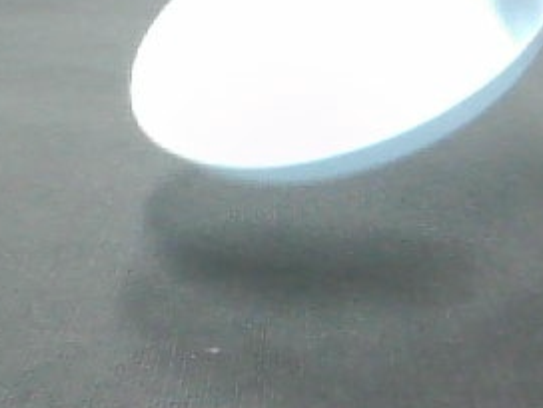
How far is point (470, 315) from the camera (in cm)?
37.3
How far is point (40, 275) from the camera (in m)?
0.42
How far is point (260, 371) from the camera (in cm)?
34.3
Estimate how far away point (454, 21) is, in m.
0.40
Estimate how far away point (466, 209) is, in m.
0.47
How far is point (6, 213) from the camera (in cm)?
47.9
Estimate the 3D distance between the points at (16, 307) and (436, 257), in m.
0.18
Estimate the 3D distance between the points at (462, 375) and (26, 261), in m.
0.20
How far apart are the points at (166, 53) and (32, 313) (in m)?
0.14
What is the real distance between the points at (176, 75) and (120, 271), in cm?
9.7
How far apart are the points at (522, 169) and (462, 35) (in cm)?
13.9
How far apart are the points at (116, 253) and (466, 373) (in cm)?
17.2
